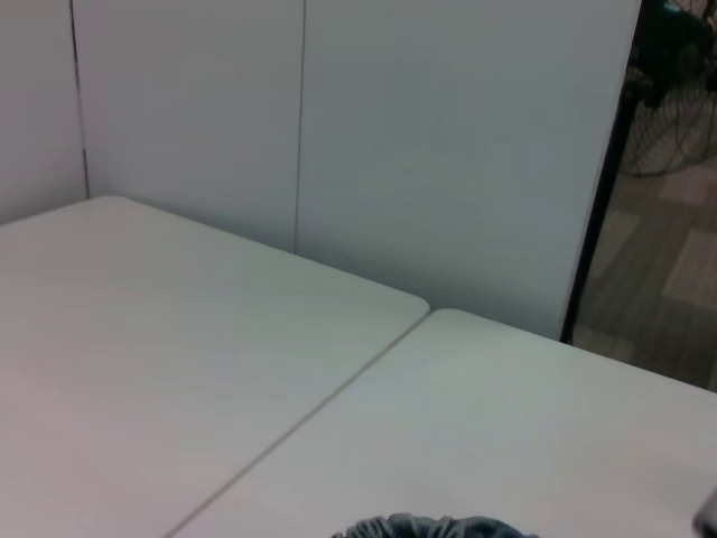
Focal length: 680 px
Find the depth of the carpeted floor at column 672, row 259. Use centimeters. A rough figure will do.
265 cm
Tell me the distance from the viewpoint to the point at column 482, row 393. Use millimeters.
685 mm
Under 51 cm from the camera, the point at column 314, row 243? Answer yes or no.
No
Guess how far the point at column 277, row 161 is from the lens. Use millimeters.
945 mm
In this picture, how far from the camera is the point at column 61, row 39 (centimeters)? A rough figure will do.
97 cm
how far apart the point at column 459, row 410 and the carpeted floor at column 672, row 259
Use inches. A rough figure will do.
90 in
